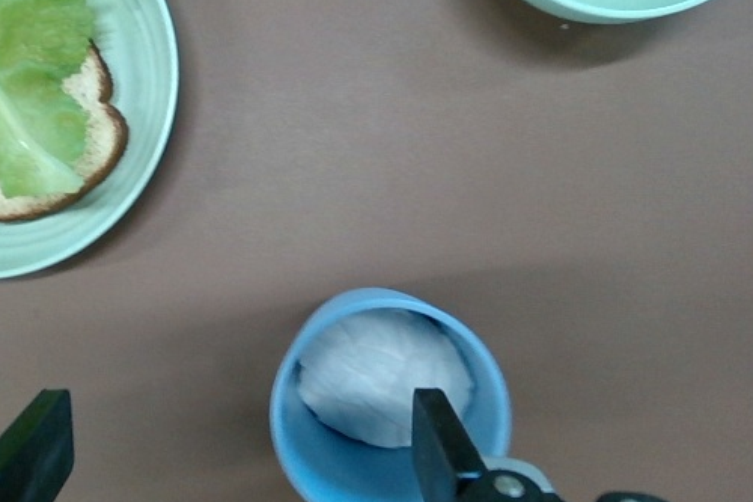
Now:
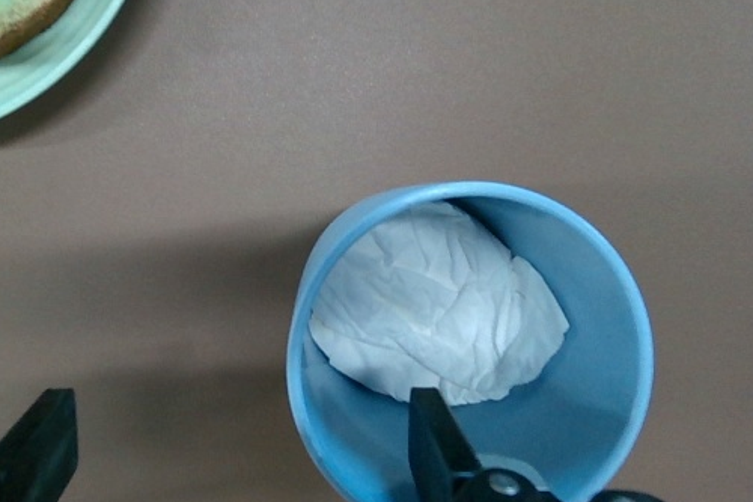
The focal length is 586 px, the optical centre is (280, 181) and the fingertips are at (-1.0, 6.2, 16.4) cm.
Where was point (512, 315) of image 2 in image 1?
[444, 377]
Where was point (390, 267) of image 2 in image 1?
[356, 346]
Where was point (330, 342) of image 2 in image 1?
[316, 403]
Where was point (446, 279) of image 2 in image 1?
[397, 353]
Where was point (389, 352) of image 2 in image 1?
[358, 408]
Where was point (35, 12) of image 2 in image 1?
[94, 174]
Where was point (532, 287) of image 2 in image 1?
[452, 356]
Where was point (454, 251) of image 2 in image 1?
[400, 332]
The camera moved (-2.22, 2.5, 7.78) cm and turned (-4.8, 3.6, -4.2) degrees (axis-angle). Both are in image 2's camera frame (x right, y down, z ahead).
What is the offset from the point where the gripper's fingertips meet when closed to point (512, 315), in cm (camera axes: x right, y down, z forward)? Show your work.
Match in image 1: (444, 377)
Lens distortion: small
Corrected for the turn = (444, 377) rotated by (4.8, -3.6, 4.2) degrees = (389, 331)
Shift in x = 389 - 512 = -123 px
Pixels from centre = 389 - 280 = 109 px
Depth = (focal length * move right - pixels from centre * move ahead) / shift = (586 * (-2.22) - 109 * 7.78) / (-123) = (-1300.92 - 848.02) / (-123) = -2148.94 / (-123) = 17.5 cm
Right of the camera = (x - centre x) * depth / focal length = (512 - 280) * 17.5 / 586 = 6.9 cm
Down from the camera = (y - centre y) * depth / focal length = (315 - 181) * 17.5 / 586 = 4.0 cm
Offset = (right, down, depth) - fingertips = (6.9, 4.0, 17.5) - (-1.0, 6.2, 16.4) = (7.9, -2.2, 1.1) cm
Between the fingers? no
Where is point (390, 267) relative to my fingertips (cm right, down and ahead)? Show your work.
Match in image 1: (356, 346)
Lens distortion: small
Corrected for the turn = (356, 346) rotated by (4.8, -3.6, 4.2) degrees = (308, 297)
Shift in x = 308 - 390 = -82 px
Pixels from centre = 308 - 280 = 28 px
Depth = (focal length * move right - pixels from centre * move ahead) / shift = (586 * (-2.22) - 28 * 7.78) / (-82) = (-1300.92 - 217.84) / (-82) = -1518.76 / (-82) = 18.5 cm
Right of the camera = (x - centre x) * depth / focal length = (390 - 280) * 18.5 / 586 = 3.5 cm
Down from the camera = (y - centre y) * depth / focal length = (267 - 181) * 18.5 / 586 = 2.7 cm
Offset = (right, down, depth) - fingertips = (3.5, 2.7, 18.5) - (-1.0, 6.2, 16.4) = (4.5, -3.5, 2.1) cm
Between the fingers? no
